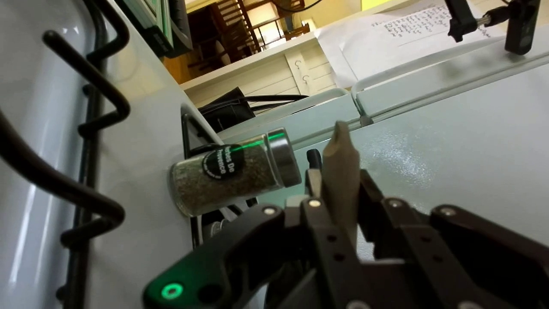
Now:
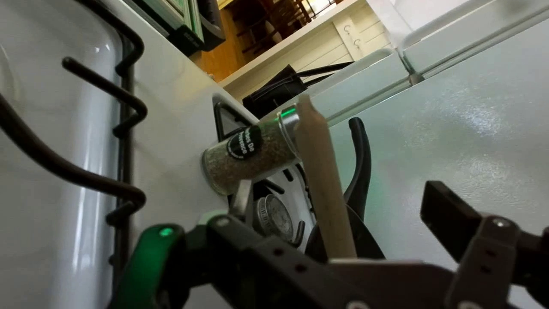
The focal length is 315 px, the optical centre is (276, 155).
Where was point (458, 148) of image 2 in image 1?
[398, 190]
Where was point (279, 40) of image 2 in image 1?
[228, 62]
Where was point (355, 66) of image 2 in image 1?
[309, 100]
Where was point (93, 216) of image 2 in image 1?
[40, 230]
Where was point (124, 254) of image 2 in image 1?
[81, 285]
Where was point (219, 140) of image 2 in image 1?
[186, 155]
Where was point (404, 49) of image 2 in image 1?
[357, 92]
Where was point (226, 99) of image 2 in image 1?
[192, 111]
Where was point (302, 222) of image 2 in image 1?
hidden
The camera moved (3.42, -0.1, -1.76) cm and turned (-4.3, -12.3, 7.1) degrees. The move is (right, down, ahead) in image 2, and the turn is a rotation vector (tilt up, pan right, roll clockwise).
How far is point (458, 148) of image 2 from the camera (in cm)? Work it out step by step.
Same point in image 1: (398, 190)
Lens distortion: small
With the camera's turn undone = (398, 190) rotated by (4.3, 12.3, -7.1) degrees = (486, 147)
Shift in x = 486 - 458 = 28 px
Pixels from centre = 486 - 276 = 210 px
Depth = (focal length × move right - pixels from centre × move ahead) / shift = (315 × 3.42 - 210 × (-1.76)) / 28 = (1077.3 - (-369.6)) / 28 = 1446.9 / 28 = 51.7 cm
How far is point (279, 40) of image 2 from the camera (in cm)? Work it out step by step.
Same point in image 1: (228, 62)
Lens distortion: small
With the camera's turn undone = (228, 62) rotated by (4.3, 12.3, -7.1) degrees = (283, 40)
Shift in x = 283 - 279 = 4 px, too small to triangulate
Depth ≈ 373.2 cm
